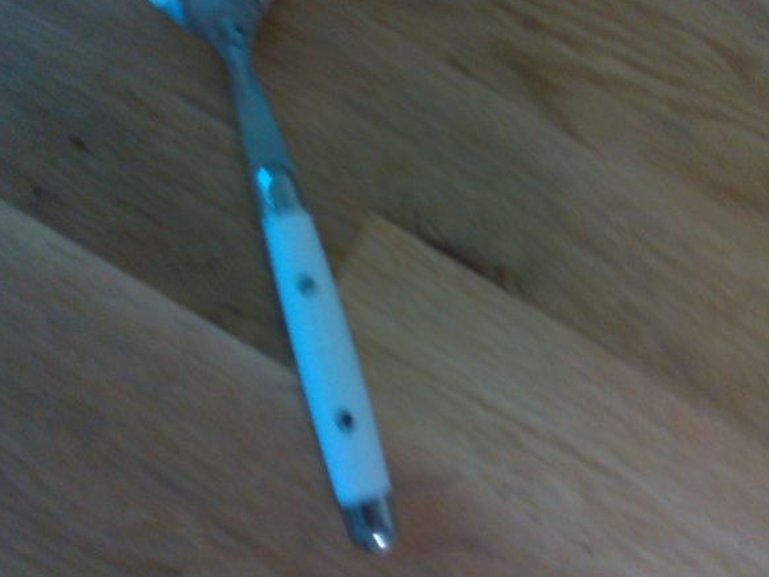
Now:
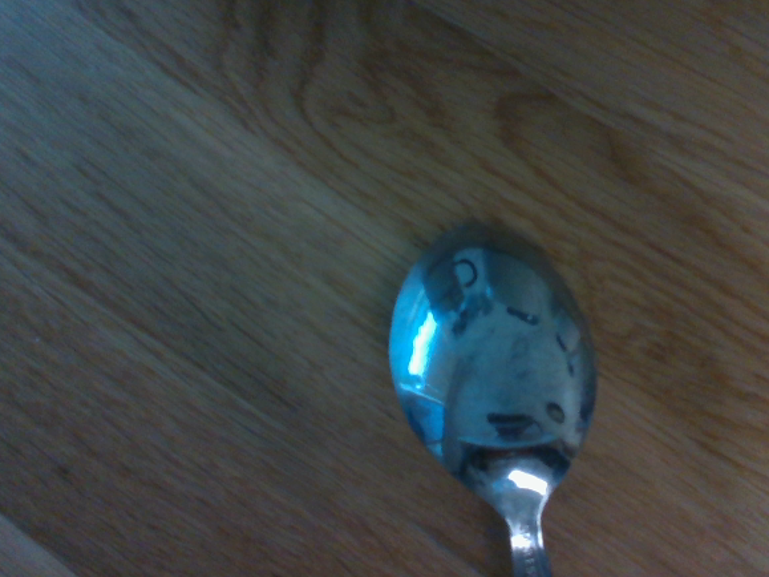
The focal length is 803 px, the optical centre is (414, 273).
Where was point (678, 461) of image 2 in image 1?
[362, 36]
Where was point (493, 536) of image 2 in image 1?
[232, 97]
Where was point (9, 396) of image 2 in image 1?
out of view
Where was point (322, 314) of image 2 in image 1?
out of view
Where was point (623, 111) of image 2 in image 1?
out of view
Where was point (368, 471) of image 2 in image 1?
[133, 59]
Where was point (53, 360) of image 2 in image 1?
out of view
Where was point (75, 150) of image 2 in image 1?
out of view
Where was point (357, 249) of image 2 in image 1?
out of view
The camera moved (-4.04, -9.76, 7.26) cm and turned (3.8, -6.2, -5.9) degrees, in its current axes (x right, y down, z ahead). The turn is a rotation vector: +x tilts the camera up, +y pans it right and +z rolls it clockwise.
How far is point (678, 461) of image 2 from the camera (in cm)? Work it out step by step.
Same point in image 1: (362, 36)
Lens distortion: small
Corrected for the turn = (362, 36) rotated by (-3.8, 6.2, 5.9) degrees = (471, 93)
Disparity in y = 93 - 461 = -368 px
Pixels from centre = 93 - 273 = -180 px
Depth = (focal length · move down - pixels from centre · move ahead) / disparity = (803 · (-9.76) - (-180) · 7.26) / (-368) = (-7837.28 - (-1306.8)) / (-368) = -6530.48 / (-368) = 17.7 cm
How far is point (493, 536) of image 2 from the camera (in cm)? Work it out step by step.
Same point in image 1: (232, 97)
Lens distortion: small
Corrected for the turn = (232, 97) rotated by (-3.8, 6.2, 5.9) degrees = (339, 142)
Disparity in y = 142 - 536 = -394 px
Pixels from centre = 142 - 273 = -131 px
Depth = (focal length · move down - pixels from centre · move ahead) / disparity = (803 · (-9.76) - (-131) · 7.26) / (-394) = (-7837.28 - (-951.06)) / (-394) = -6886.22 / (-394) = 17.5 cm
